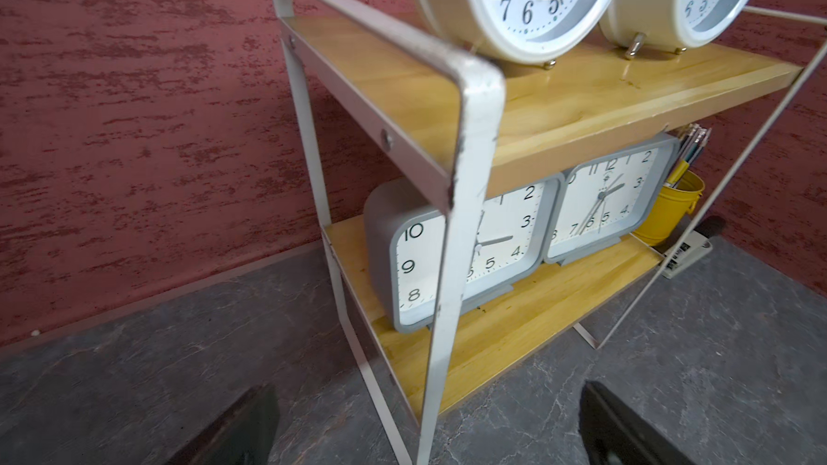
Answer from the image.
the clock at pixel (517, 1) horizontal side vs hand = Right
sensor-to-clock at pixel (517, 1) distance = 12.8cm
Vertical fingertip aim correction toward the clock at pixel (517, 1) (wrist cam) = Up
